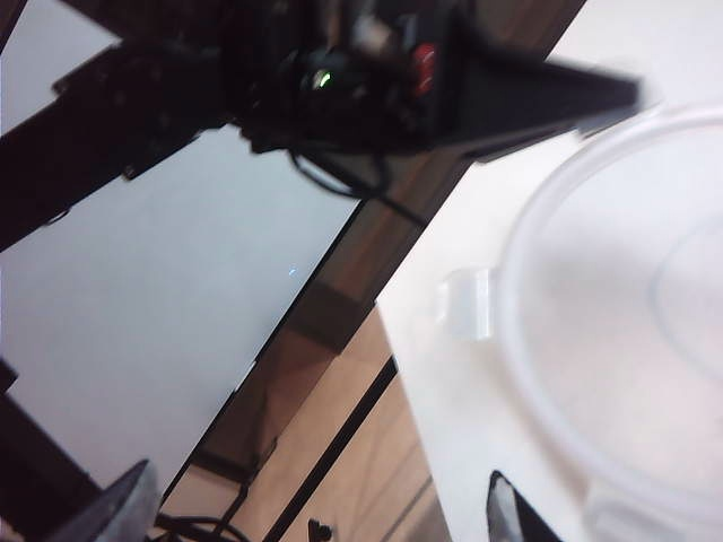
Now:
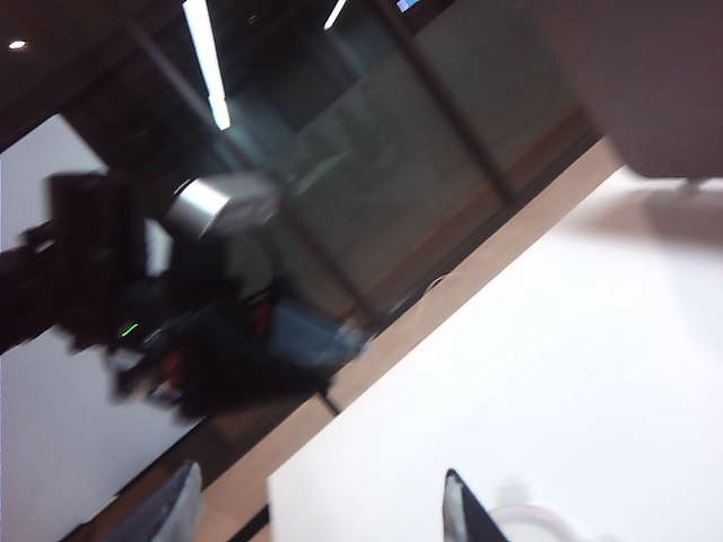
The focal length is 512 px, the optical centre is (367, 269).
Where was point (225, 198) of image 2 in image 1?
moved
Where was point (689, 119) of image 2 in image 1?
out of view
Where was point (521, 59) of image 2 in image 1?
out of view
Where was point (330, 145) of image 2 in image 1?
out of view
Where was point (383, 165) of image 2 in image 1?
out of view
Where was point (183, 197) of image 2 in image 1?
moved
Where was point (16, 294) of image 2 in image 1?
moved
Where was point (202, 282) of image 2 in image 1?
moved
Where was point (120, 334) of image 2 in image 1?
moved
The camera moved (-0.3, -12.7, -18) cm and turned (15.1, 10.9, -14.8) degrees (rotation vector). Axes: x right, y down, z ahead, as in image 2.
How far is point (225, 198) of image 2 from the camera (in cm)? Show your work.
In image 1: it moved, so can't triangulate
Depth ≈ 28.0 cm
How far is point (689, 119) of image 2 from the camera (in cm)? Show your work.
In image 1: out of view, so can't triangulate
Depth ≈ 55.4 cm
